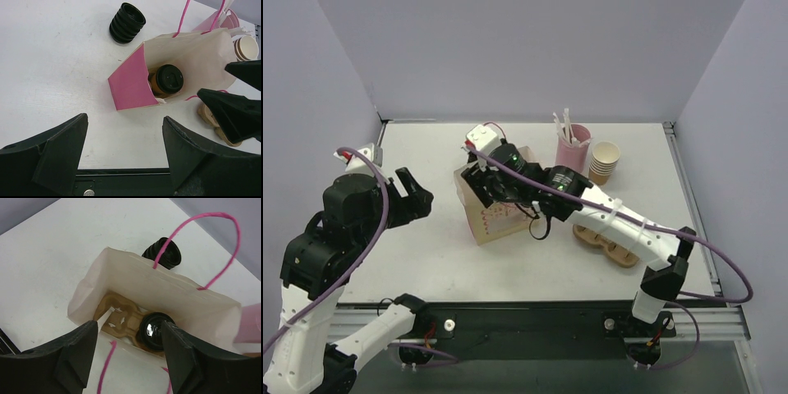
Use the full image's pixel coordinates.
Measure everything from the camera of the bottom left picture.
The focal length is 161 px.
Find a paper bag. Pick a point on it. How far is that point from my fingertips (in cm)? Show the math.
Where the fingertips would meet: at (126, 315), depth ≈ 14.9 cm
Paper bag: at (179, 296), depth ≈ 28.5 cm
Forward = object depth - fingertip depth = 28.5 - 14.9 = 13.6 cm
Right of the fingertips ≈ 9.2 cm
Down from the fingertips ≈ -1.7 cm
Distance = √(forward² + right² + down²) = √(13.6² + 9.2² + (-1.7)²) = 16.5 cm
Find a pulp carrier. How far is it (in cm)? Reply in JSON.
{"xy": [120, 316], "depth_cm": 44.6}
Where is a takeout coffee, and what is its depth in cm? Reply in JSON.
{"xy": [154, 330], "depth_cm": 35.6}
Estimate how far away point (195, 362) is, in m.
0.072
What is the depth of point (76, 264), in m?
0.492
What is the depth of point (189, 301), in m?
0.287
